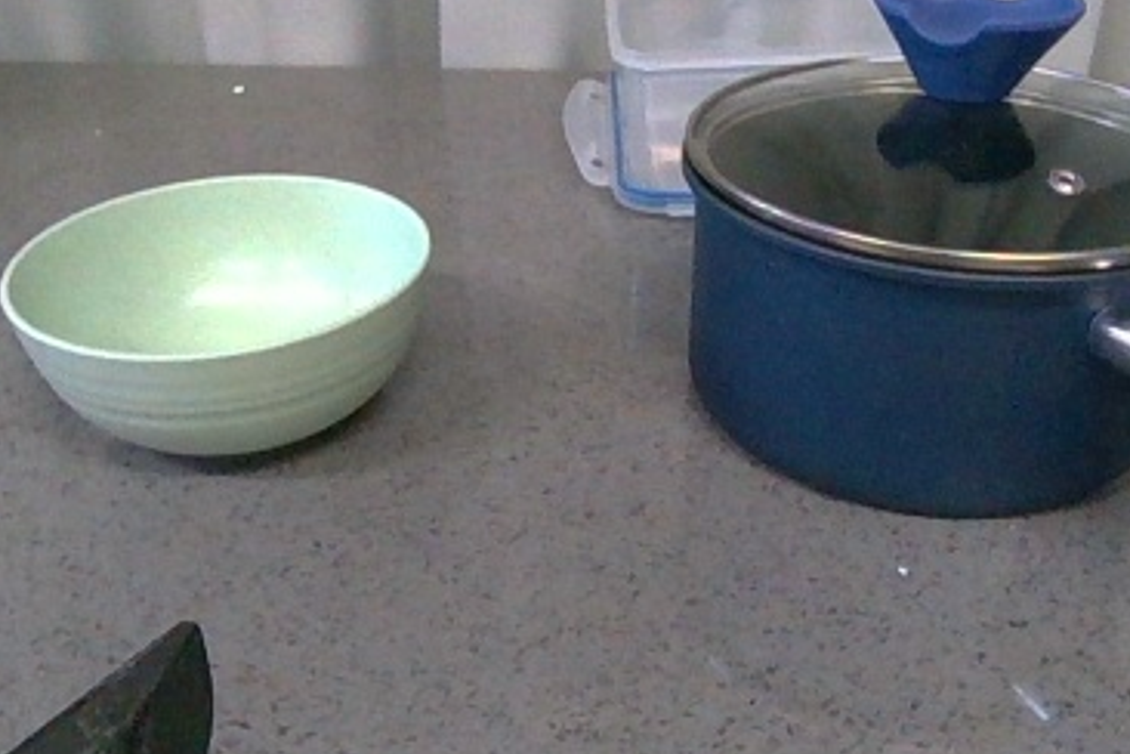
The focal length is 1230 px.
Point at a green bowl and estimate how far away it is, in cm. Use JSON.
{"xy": [214, 313], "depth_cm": 44.5}
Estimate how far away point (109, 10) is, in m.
0.77
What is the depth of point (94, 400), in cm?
35.5
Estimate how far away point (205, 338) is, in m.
0.44
